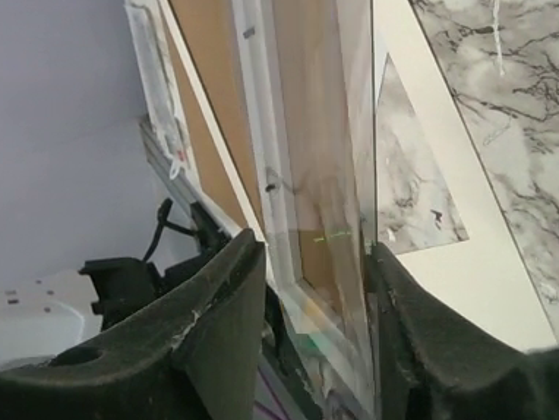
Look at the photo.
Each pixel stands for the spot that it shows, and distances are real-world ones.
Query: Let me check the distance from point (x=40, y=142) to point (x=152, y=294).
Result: About 31.7 centimeters.
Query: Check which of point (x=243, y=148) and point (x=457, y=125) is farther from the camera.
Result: Point (x=243, y=148).
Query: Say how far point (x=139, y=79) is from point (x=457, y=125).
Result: About 61.3 centimeters.
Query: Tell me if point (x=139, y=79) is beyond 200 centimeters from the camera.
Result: No.
